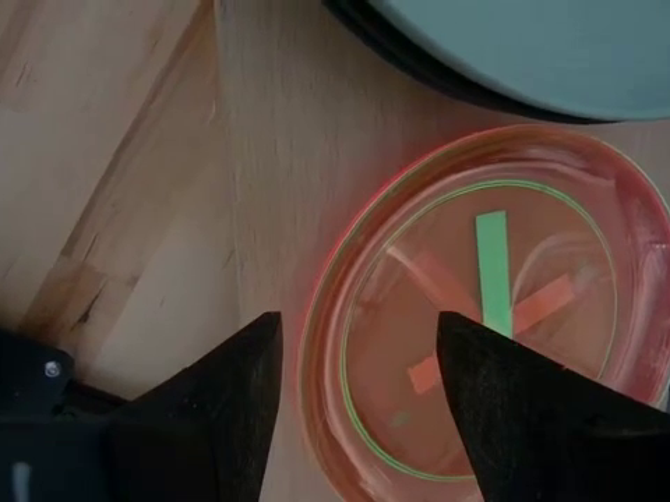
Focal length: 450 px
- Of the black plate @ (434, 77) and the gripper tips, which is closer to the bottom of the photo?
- the gripper tips
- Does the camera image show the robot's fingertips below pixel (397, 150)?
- yes
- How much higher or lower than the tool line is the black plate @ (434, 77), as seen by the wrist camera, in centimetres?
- up by 5.9 cm
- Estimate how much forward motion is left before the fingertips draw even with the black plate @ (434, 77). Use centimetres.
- 1.9 cm
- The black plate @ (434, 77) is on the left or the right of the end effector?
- right
